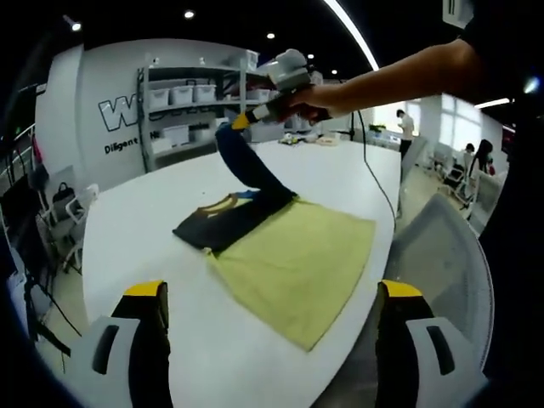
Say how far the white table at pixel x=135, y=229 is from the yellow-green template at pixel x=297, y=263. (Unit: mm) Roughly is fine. 442 mm
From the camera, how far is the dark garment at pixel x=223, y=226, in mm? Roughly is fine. 423 mm
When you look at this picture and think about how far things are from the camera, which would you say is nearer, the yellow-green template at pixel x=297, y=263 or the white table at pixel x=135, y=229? the yellow-green template
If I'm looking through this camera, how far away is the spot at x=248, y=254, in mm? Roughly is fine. 342 mm
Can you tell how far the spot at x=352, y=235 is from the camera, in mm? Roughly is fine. 389 mm
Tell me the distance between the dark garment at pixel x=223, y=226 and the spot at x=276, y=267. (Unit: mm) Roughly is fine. 179 mm
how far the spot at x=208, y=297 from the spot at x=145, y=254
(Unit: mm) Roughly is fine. 199 mm
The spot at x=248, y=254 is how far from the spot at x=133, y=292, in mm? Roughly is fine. 278 mm
